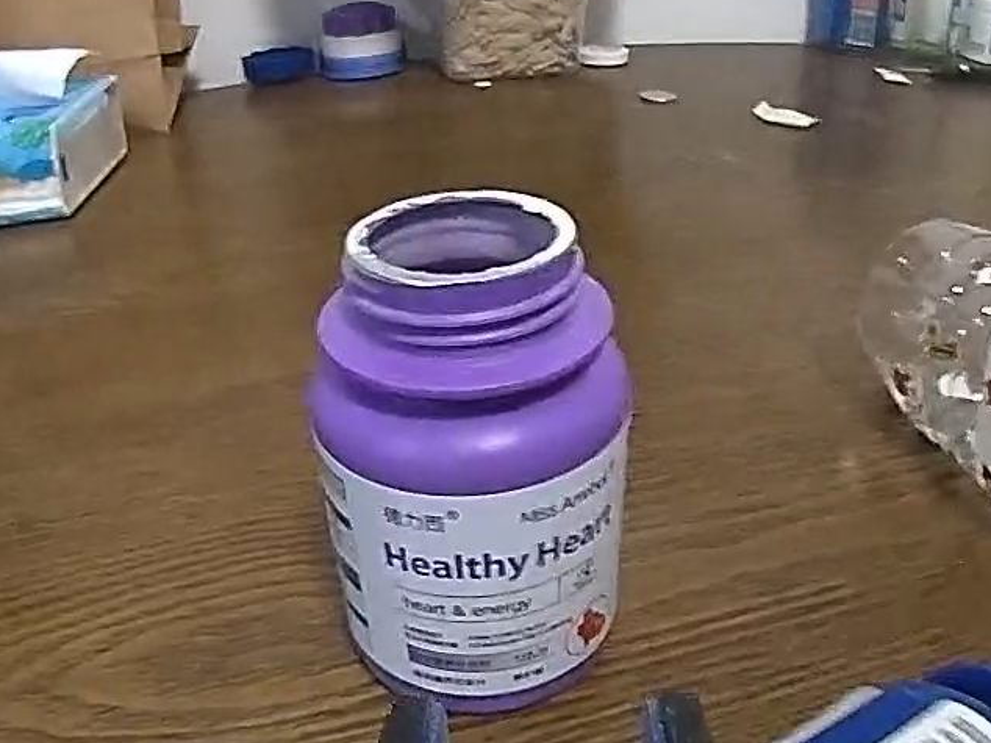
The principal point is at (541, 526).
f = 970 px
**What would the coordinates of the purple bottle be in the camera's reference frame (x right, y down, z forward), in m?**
-0.012, -0.014, 0.162

